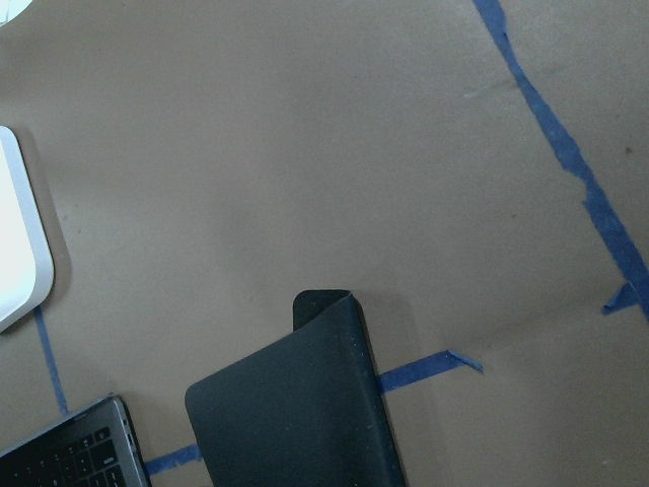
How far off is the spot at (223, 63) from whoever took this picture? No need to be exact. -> 31 centimetres.
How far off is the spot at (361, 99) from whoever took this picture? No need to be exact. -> 27 centimetres.
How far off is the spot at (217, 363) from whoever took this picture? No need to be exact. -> 31 centimetres.
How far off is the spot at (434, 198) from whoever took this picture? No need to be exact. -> 25 centimetres.
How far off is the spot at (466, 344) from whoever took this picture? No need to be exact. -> 24 centimetres.
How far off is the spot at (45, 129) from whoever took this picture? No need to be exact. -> 40 centimetres.
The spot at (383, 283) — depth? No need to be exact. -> 26 centimetres.
